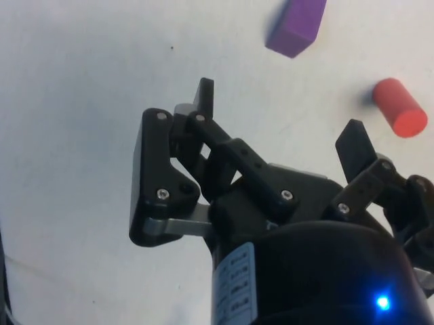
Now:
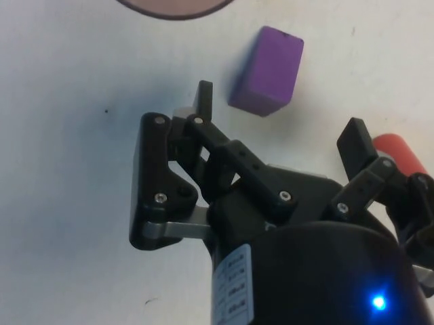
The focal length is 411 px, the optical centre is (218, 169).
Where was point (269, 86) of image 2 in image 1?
[299, 27]
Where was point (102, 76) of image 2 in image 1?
[172, 19]
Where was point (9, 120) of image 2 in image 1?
[97, 52]
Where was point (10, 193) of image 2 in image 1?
[88, 116]
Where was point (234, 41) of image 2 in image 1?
out of view
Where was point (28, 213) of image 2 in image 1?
[99, 135]
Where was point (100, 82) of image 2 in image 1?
[169, 24]
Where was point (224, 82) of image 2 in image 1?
[264, 28]
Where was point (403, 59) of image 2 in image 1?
[403, 16]
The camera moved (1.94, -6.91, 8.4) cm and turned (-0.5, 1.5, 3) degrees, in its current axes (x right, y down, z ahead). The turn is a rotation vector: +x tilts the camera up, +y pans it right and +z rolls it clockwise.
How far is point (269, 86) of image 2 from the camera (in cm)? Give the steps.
Same point in image 1: (299, 27)
Lens distortion: small
Without the rotation = (299, 27) rotated by (0.5, -1.5, -3) degrees = (281, 20)
Parallax in y = 20 − 86 = -66 px
Pixels from centre = 20 − 169 = -149 px
Depth = (focal length × move down − pixels from centre × move ahead) / parallax = (411 × (-6.91) − (-149) × 8.4) / (-66) = (-2840.01 − (-1251.6)) / (-66) = -1588.41 / (-66) = 24.1 cm
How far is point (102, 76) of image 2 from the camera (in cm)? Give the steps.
Same point in image 1: (172, 19)
Lens distortion: small
Without the rotation = (172, 19) rotated by (0.5, -1.5, -3) degrees = (153, 17)
Parallax in y = 17 − 76 = -59 px
Pixels from centre = 17 − 169 = -152 px
Depth = (focal length × move down − pixels from centre × move ahead) / parallax = (411 × (-6.91) − (-152) × 8.4) / (-59) = (-2840.01 − (-1276.8)) / (-59) = -1563.21 / (-59) = 26.5 cm
